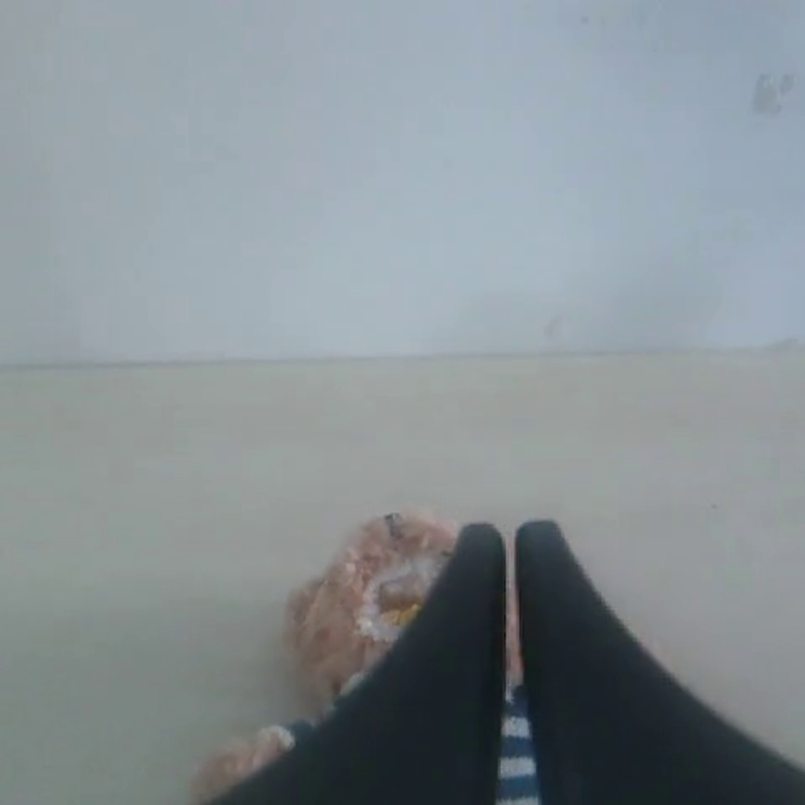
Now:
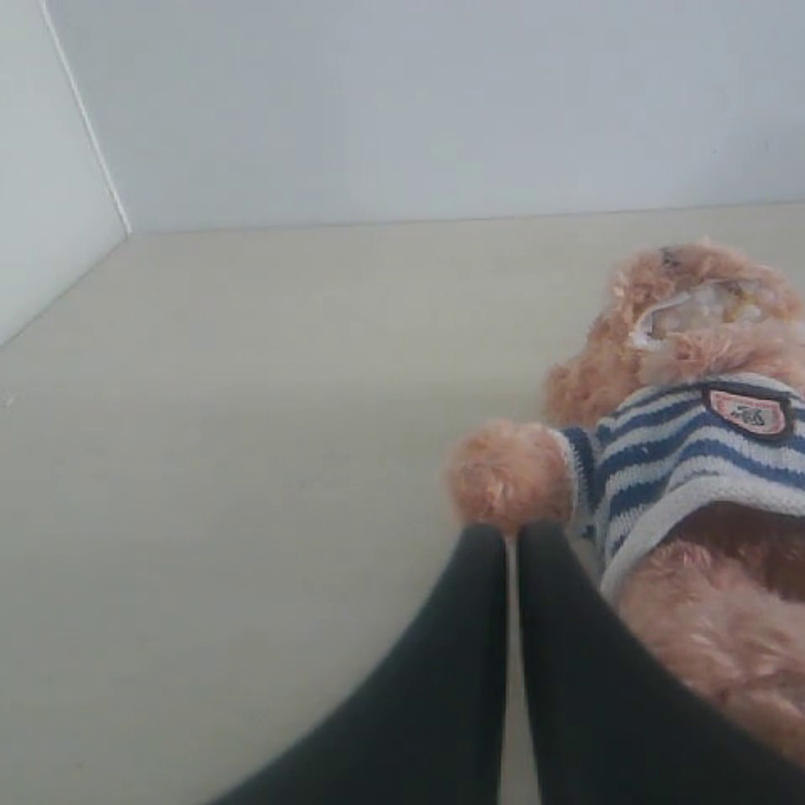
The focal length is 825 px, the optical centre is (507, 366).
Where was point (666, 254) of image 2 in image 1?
[392, 527]
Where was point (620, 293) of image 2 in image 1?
[351, 568]
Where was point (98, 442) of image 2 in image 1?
out of view
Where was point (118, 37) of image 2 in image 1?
out of view
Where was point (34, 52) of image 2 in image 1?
out of view
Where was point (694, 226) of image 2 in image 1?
[431, 379]
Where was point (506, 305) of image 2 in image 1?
[251, 482]
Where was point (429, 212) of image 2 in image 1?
[170, 354]
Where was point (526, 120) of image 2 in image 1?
[270, 280]
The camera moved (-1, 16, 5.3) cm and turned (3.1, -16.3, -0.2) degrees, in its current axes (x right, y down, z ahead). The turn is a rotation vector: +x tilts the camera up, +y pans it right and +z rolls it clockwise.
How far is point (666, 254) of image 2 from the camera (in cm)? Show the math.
Match in image 1: (392, 527)
Lens distortion: small
Corrected for the turn = (392, 527) rotated by (-3.1, 16.3, 0.2) degrees = (628, 574)
Disparity in y = 574 - 254 = 320 px
Pixels from centre = 574 - 366 = 208 px
Depth = (focal length * move down - pixels from centre * move ahead) / disparity = (825 * 16 - 208 * 5.3) / 320 = (13200 - 1102.4) / 320 = 12097.6 / 320 = 37.8 cm
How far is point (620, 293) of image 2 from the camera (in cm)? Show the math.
Match in image 1: (351, 568)
Lens distortion: small
Corrected for the turn = (351, 568) rotated by (-3.1, 16.3, 0.2) degrees = (587, 613)
Disparity in y = 613 - 293 = 320 px
Pixels from centre = 613 - 366 = 247 px
Depth = (focal length * move down - pixels from centre * move ahead) / disparity = (825 * 16 - 247 * 5.3) / 320 = (13200 - 1309.1) / 320 = 11890.9 / 320 = 37.2 cm
